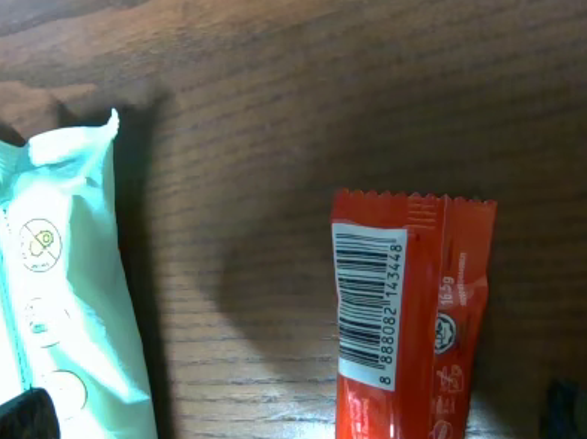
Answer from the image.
If the robot clears objects from left to right in the image, which does it pick first, the teal pack or the red sachet located at [411, 238]?
a) the teal pack b) the red sachet
-> a
Because of the teal pack, which side of the frame is the risky lane, left or right?
a) left b) right
-> a
Would a small pan to the right move the red sachet located at [411, 238] closer to the edge of the picture?
a) yes b) no
-> b
